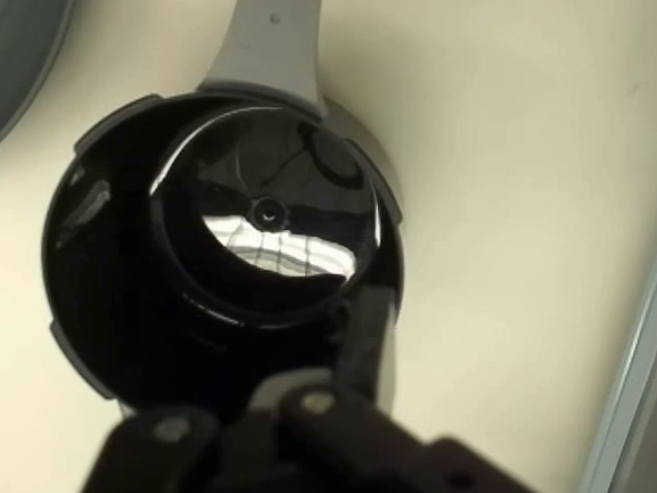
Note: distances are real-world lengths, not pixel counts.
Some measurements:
The segment joining the spot at pixel (115, 302) and the spot at pixel (80, 38) has a length of 4 inches.
Going straight from the spot at pixel (619, 16) to the spot at pixel (188, 326) covers 8 inches.
Of the spot at pixel (80, 38) and the spot at pixel (88, 192), the one farther from the camera is the spot at pixel (80, 38).
